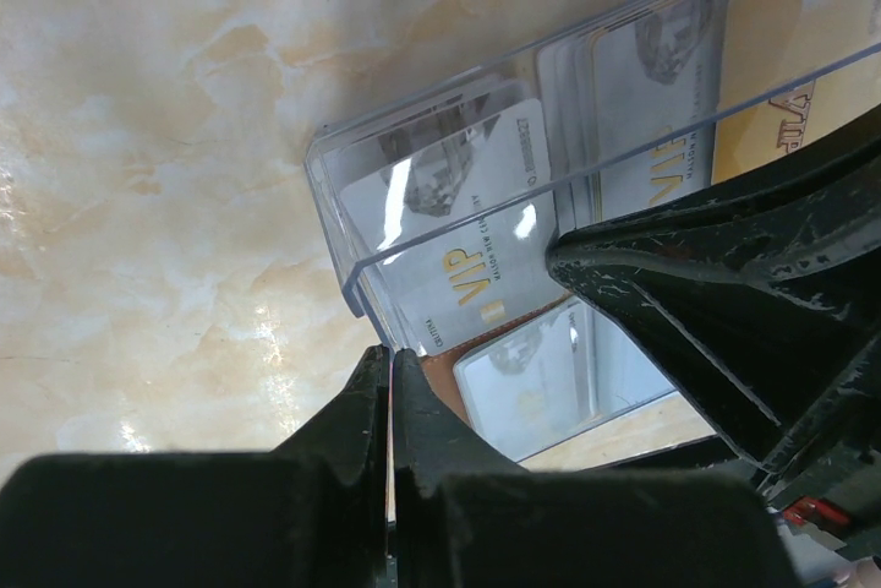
Measured at the fingertips, my distance to the card near (469, 281) is 4.4 centimetres.
